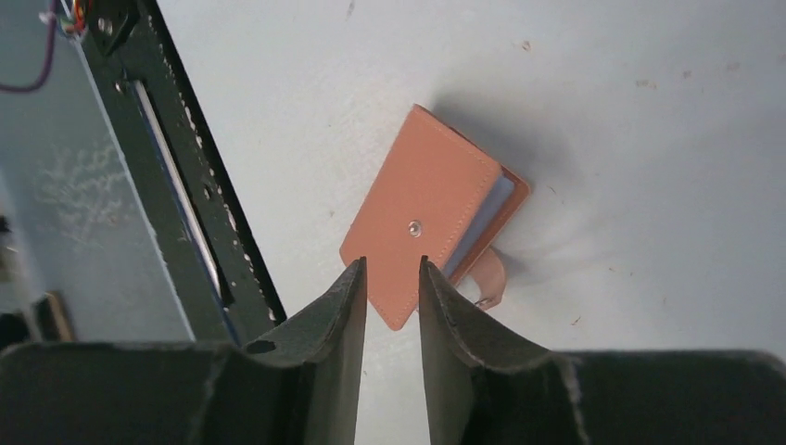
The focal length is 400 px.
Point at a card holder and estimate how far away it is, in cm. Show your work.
Position in the image: (446, 197)
Edges: (391, 328), (482, 151)
Apparent span = sqrt((482 - 391)**2 + (328 - 151)**2) = 199 px
True span ~ 10.3 cm
Depth = focal length * true span / apparent span = 400 * 10.3 / 199 = 20.7 cm
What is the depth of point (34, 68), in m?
0.490
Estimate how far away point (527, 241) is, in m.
0.216
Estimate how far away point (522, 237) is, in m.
0.217
